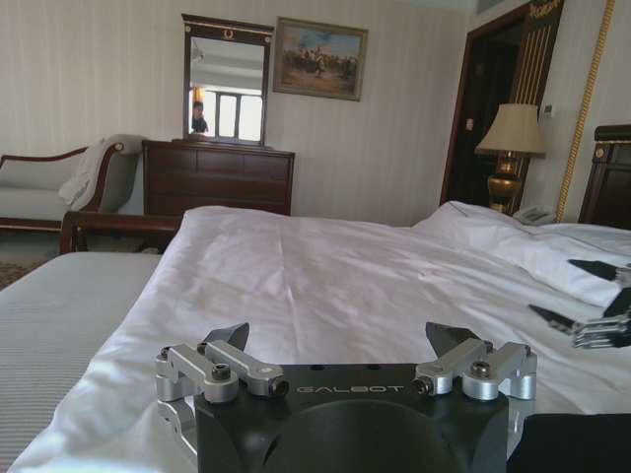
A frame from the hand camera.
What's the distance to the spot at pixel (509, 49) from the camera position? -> The camera sees the spot at pixel (509, 49) at a depth of 340.2 cm.
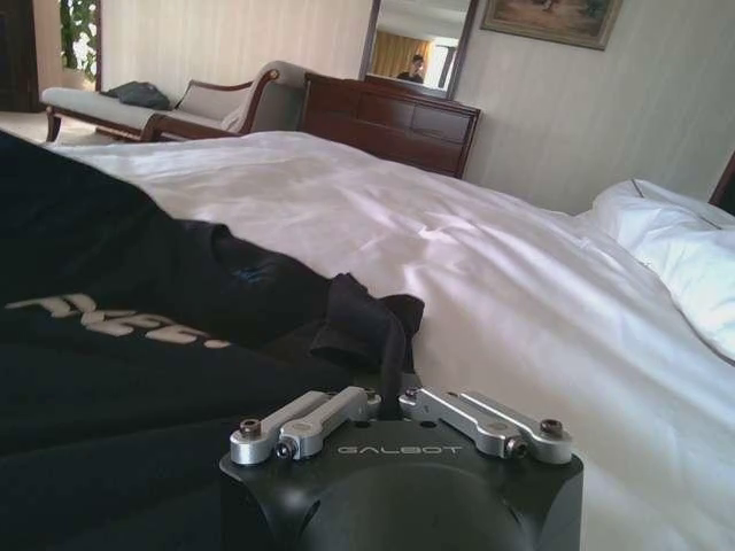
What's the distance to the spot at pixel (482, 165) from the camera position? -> The camera sees the spot at pixel (482, 165) at a depth of 324.3 cm.
